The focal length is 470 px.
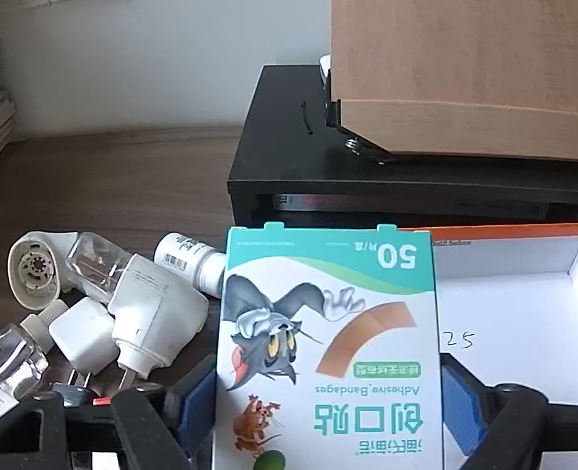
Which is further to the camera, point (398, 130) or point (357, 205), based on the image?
point (357, 205)

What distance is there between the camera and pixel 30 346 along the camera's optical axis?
0.898ft

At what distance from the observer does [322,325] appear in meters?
0.14

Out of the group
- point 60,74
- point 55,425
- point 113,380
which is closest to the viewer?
point 55,425

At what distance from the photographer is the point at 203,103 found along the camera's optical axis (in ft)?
1.65

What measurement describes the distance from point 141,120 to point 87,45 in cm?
11.1

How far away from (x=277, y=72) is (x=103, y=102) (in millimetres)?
222

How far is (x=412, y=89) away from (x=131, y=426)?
0.28 metres

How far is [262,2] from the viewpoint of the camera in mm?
424

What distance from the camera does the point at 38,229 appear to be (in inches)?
15.71

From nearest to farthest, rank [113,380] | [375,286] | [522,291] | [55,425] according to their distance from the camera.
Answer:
[55,425] → [375,286] → [113,380] → [522,291]

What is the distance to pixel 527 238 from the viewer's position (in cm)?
29.9

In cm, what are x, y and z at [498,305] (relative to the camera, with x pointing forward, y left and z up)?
(30.2, -14.6, -4.8)

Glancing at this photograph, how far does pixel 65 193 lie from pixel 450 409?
42.8 cm

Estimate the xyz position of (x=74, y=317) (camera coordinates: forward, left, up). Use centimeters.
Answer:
(28.7, 14.4, -5.3)

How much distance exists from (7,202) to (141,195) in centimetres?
16.4

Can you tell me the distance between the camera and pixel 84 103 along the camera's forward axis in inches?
20.13

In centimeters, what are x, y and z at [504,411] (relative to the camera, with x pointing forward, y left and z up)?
(8.6, -4.5, -3.7)

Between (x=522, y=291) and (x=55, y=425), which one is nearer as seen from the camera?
(x=55, y=425)

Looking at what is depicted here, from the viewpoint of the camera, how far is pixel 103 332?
0.28 metres

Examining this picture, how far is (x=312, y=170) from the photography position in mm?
304

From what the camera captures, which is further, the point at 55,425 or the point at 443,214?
the point at 443,214
